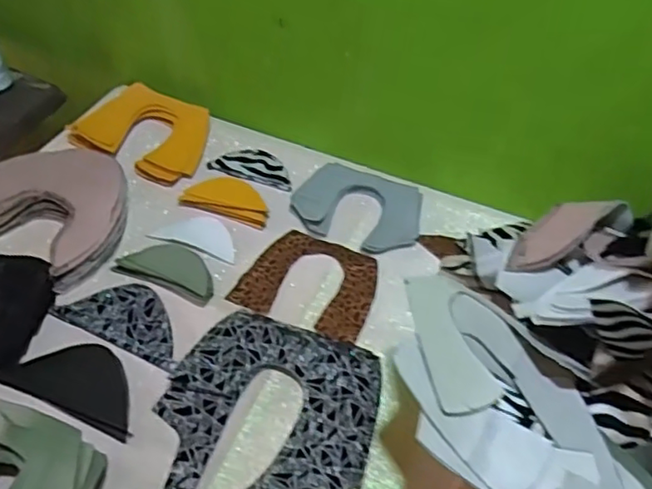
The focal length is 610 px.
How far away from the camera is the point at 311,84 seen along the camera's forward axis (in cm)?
75.2

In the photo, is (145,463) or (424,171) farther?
(424,171)

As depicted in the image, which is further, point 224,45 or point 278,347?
point 224,45

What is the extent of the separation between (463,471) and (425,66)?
43.2 centimetres

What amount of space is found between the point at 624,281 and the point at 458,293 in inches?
5.93

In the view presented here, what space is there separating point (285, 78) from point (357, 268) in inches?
10.06

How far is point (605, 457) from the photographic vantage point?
44.3cm

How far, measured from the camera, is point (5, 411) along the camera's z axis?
20.82 inches

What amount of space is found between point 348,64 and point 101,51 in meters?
0.380

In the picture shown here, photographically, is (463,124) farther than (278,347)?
Yes

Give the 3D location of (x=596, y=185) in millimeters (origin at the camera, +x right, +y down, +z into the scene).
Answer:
(317, -69, 718)

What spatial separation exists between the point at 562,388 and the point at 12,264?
544 mm

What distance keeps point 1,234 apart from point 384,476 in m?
0.493

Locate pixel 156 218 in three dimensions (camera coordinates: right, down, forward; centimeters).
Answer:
(-20.0, -3.1, 72.5)

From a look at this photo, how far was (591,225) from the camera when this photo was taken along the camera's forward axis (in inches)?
23.00

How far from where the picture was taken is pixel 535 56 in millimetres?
628

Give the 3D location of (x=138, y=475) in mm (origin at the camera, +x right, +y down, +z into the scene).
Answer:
(-163, 201, 534)

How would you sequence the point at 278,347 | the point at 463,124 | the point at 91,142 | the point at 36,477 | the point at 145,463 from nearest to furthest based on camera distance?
the point at 36,477 < the point at 145,463 < the point at 278,347 < the point at 463,124 < the point at 91,142

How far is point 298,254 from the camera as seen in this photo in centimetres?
70.4

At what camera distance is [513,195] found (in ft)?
2.424

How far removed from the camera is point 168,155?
0.797m

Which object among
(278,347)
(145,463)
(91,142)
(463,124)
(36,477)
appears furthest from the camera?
(91,142)

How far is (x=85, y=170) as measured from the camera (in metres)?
0.748
